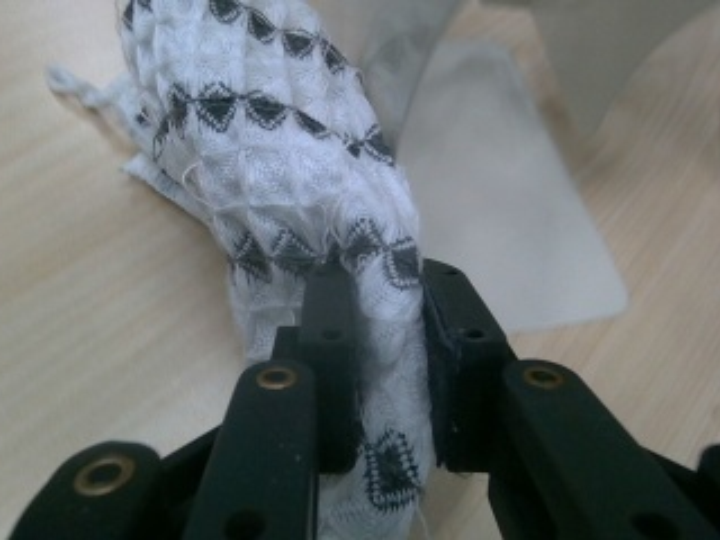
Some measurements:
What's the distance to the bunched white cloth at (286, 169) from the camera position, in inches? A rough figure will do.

Depth: 4 in.

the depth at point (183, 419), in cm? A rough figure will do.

It's roughly 13 cm from the lens.

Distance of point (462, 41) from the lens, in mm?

223 mm from the camera.

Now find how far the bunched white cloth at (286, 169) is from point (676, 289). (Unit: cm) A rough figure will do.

The distance is about 15 cm.

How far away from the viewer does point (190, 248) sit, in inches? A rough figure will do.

6 in or so.

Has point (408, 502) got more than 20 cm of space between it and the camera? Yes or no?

no

